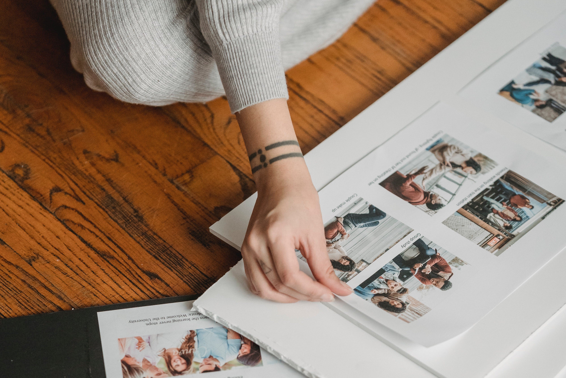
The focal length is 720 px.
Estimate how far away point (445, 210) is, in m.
0.804
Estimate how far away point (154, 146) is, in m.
0.919
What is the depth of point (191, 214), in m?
0.862
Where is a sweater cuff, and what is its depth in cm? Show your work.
Location: (251, 69)
Endpoints: (249, 35), (253, 103)
Size in pixels = √((253 - 249)² + (103 - 35)²) = 68 px
True size ≈ 7.0 cm
Distance from the camera = focal length × true size / size in pixels = 720 × 7.0 / 68 = 74.1 cm
